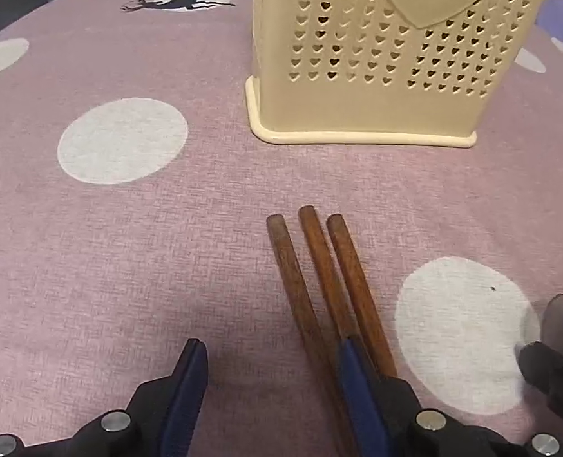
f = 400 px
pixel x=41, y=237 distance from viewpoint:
150 mm
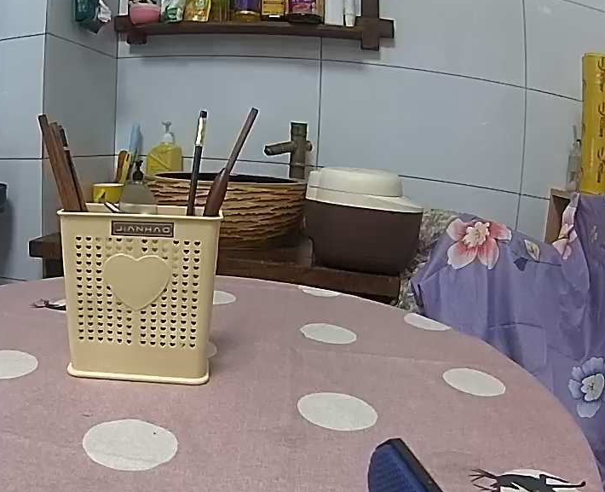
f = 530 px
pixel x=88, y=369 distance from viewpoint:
448 mm
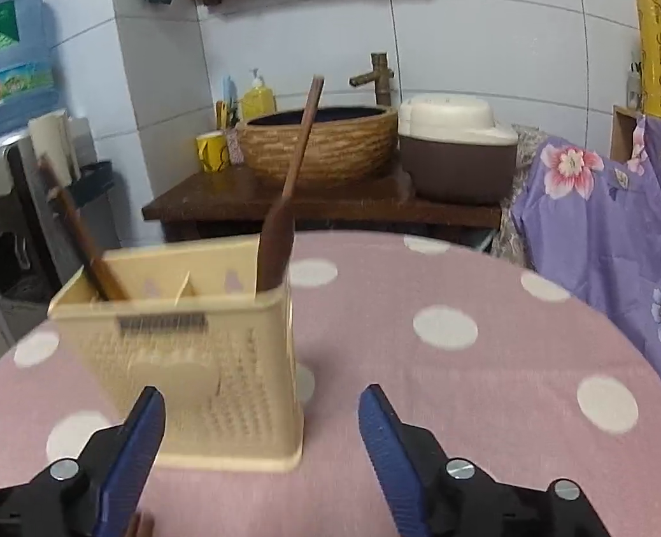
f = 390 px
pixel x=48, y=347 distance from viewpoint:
393 mm
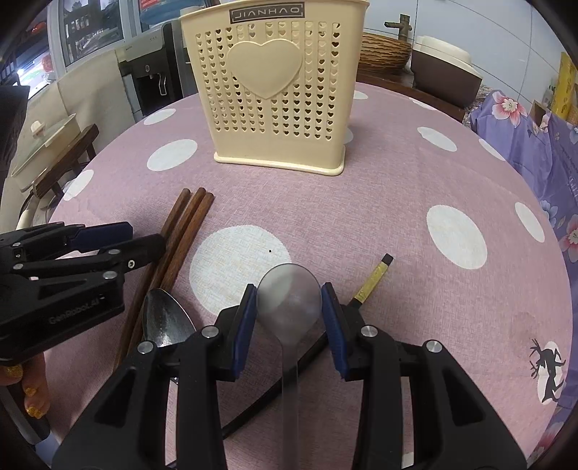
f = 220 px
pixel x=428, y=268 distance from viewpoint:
138 mm
